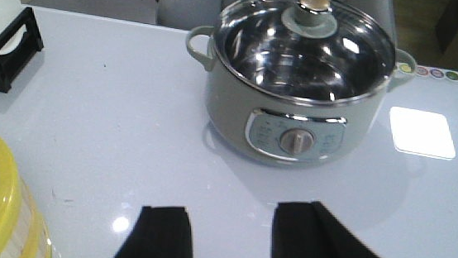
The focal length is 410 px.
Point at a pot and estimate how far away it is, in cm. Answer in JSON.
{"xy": [316, 112], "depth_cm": 46.5}
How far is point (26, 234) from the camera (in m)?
0.383
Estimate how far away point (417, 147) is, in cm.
62.0
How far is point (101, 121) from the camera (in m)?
0.597
